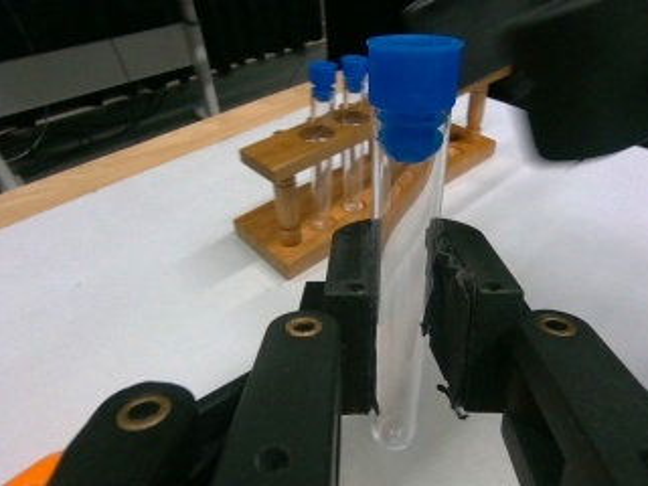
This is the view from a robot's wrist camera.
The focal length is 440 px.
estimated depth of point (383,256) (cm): 7.9
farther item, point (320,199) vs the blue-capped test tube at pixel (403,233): point (320,199)
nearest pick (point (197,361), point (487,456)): point (487,456)
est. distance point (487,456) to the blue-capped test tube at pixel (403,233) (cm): 17.6
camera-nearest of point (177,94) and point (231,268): point (231,268)
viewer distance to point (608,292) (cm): 27.1
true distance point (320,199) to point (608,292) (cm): 20.0
